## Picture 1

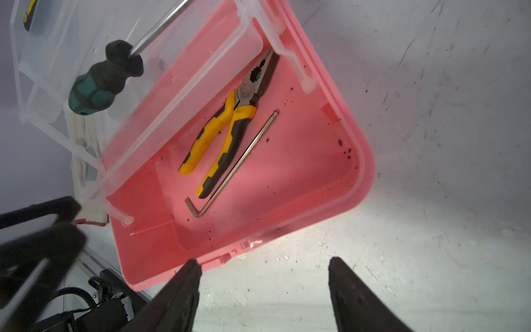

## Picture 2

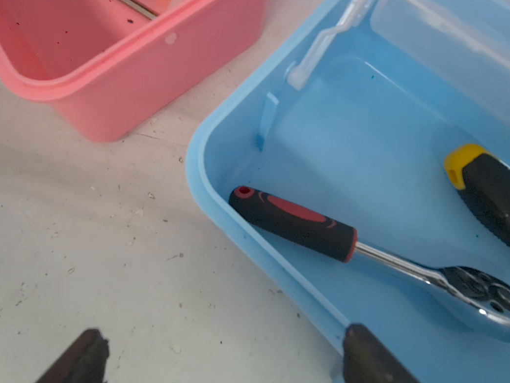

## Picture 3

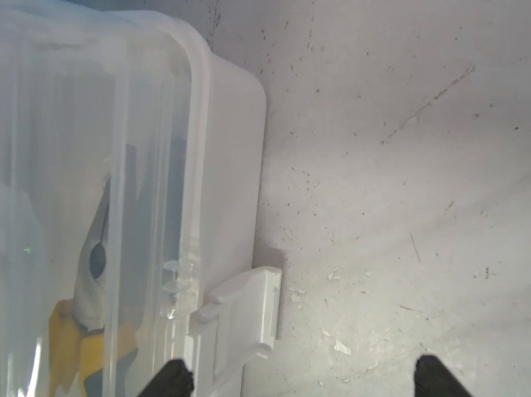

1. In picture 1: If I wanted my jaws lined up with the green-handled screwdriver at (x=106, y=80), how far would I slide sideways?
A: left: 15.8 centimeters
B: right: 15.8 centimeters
A
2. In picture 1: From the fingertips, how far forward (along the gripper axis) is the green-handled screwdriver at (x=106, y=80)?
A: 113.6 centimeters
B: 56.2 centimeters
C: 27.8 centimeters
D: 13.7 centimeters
D
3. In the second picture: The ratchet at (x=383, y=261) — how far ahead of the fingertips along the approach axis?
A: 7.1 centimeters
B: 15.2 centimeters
A
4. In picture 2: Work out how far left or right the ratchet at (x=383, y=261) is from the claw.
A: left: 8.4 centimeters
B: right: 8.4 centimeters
B
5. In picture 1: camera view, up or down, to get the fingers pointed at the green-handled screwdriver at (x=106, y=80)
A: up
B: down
A
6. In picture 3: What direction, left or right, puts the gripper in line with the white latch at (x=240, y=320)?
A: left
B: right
A
